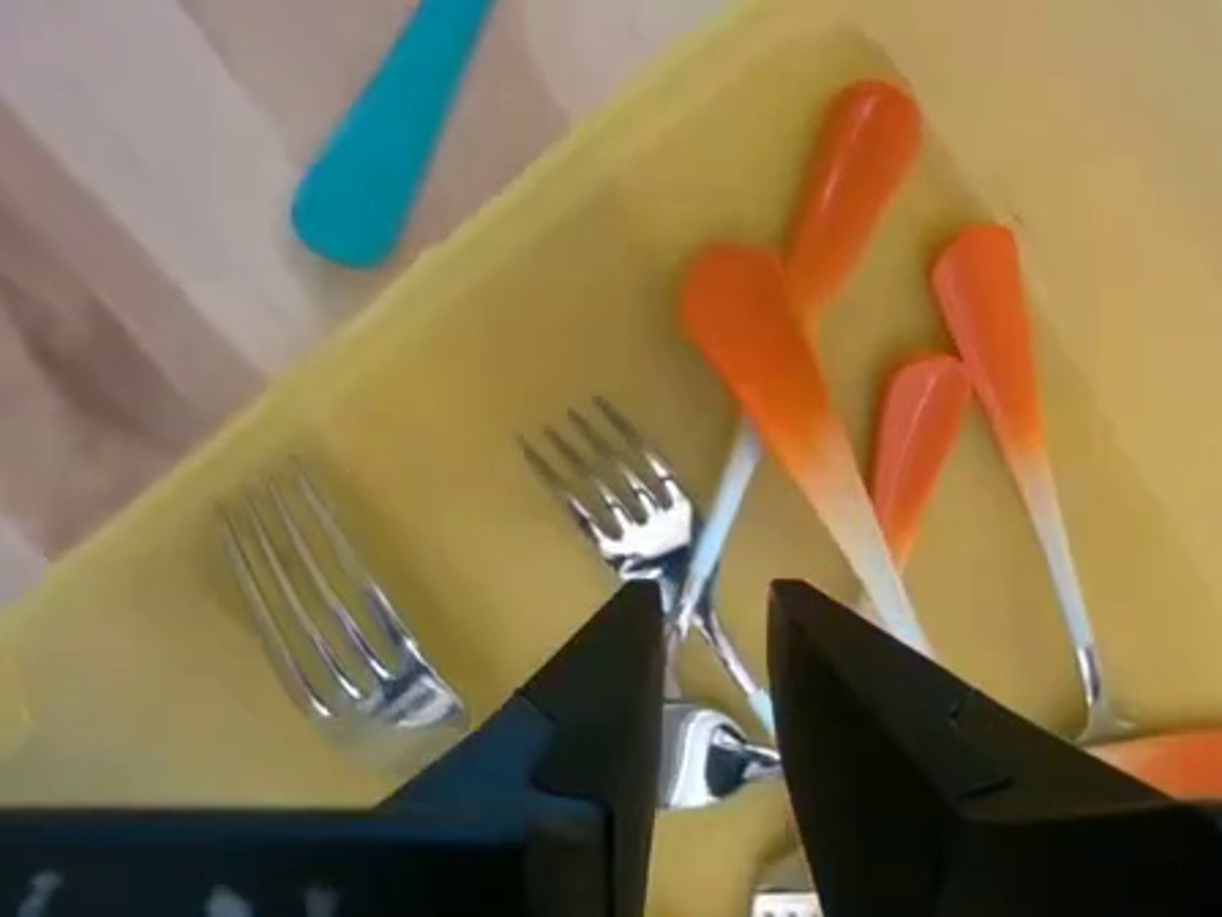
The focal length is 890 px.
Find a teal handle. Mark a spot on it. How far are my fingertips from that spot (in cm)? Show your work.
Where the fingertips would meet: pixel (736, 631), depth ≈ 10.9 cm
Teal handle: pixel (388, 132), depth ≈ 15.5 cm
Forward = object depth − fingertip depth = 15.5 − 10.9 = 4.6 cm
Right of the fingertips ≈ -5.6 cm
Down from the fingertips ≈ -7.9 cm
Distance = √(forward² + right² + down²) = √(4.6² + (-5.6)² + (-7.9)²) = 10.7 cm
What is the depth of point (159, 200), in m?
0.157
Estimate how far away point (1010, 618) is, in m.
0.199
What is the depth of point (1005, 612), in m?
0.199
